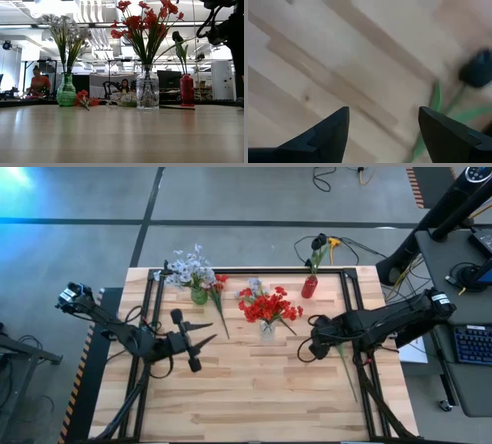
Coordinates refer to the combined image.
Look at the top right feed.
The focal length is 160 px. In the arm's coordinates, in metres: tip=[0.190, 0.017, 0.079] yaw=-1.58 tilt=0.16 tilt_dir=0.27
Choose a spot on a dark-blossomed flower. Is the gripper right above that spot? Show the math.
Dark-blossomed flower: pixel (482, 67)
Spot straight below the gripper: (384, 87)
Error right in the image ≈ 0.100 m
Error up in the image ≈ 0.028 m
Image right, in the arm's axes = (cos(yaw), sin(yaw)) = (cos(-1.58), sin(-1.58)) = (-0.009, -1.000)
Image up, in the arm's axes = (-sin(yaw), cos(yaw)) = (1.000, -0.009)
Move = error right × image right + error up × image up = 0.100 × (-0.009, -1.000) + 0.028 × (1.000, -0.009) = (0.027, -0.100) m
Goal = tip + move = (0.190, 0.017) + (0.027, -0.100) = (0.217, -0.083) m
Length of the move = √(0.027² + (-0.100)²) = 0.104 m
Lined up (within 0.02 m)? 0.104 ≥ 0.02, so no
